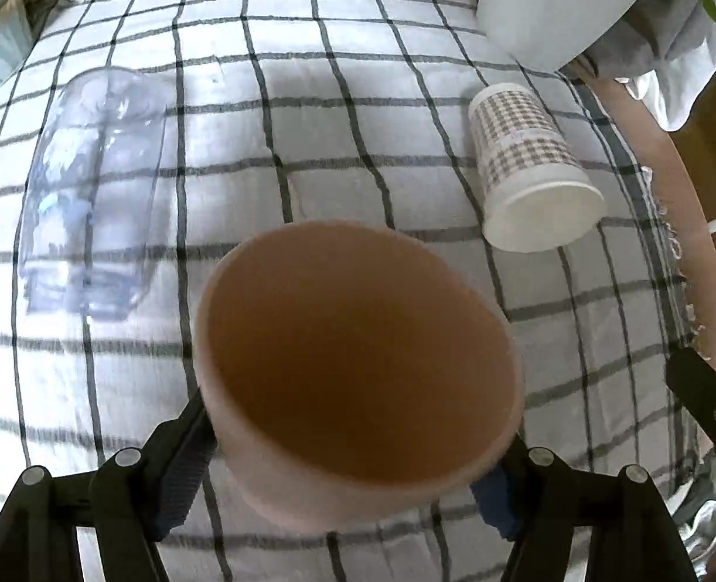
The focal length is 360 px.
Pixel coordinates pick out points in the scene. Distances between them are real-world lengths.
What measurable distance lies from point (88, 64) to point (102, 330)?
235mm

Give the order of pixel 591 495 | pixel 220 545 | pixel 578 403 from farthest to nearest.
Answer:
1. pixel 578 403
2. pixel 220 545
3. pixel 591 495

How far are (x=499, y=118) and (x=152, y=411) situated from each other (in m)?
0.247

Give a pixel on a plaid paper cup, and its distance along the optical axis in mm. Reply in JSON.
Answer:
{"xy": [531, 171], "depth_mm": 157}

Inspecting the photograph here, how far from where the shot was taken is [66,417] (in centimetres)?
13.9

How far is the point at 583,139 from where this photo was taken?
0.257m

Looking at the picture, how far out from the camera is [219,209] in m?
0.182

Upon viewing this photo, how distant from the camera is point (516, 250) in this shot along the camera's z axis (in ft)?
0.686

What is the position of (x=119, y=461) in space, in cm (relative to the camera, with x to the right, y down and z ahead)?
(-5.6, 4.1, 6.4)

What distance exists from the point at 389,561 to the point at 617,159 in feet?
1.208

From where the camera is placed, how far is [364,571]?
148 mm

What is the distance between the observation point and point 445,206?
0.208 m

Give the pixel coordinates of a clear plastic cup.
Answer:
(95, 194)

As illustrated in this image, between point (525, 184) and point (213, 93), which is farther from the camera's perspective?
point (213, 93)

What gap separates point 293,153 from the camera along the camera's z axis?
0.199m

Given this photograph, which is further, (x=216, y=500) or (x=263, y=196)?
(x=263, y=196)

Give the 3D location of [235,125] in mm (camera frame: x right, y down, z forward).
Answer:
(-75, -104, 197)

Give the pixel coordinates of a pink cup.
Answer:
(355, 364)

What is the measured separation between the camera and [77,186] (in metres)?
0.109

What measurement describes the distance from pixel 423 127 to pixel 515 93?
6.7 centimetres
